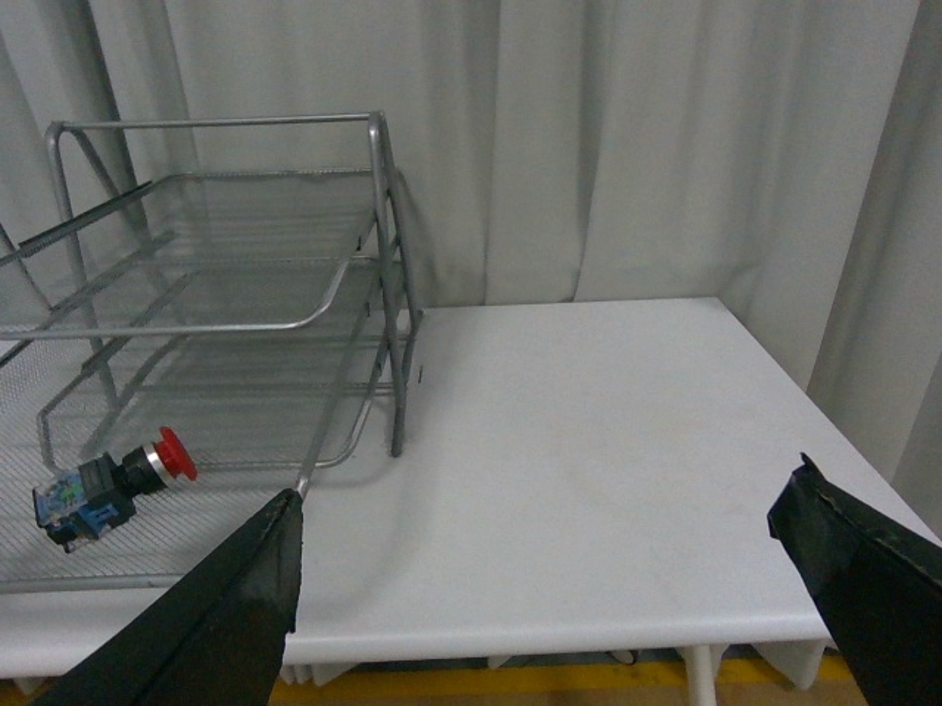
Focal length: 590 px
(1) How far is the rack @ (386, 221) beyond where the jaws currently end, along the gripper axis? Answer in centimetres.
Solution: 42.6
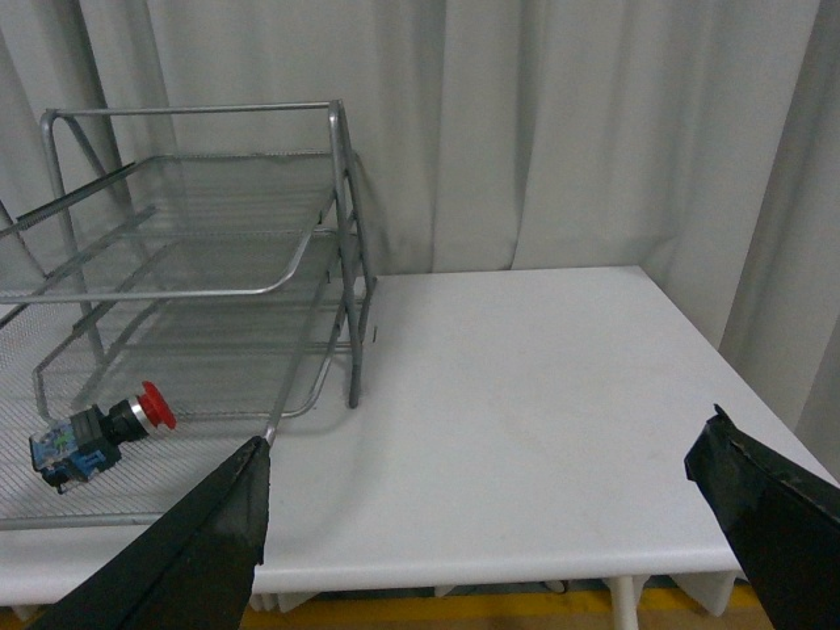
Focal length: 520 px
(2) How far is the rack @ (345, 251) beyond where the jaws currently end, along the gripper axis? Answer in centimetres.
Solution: 41.0
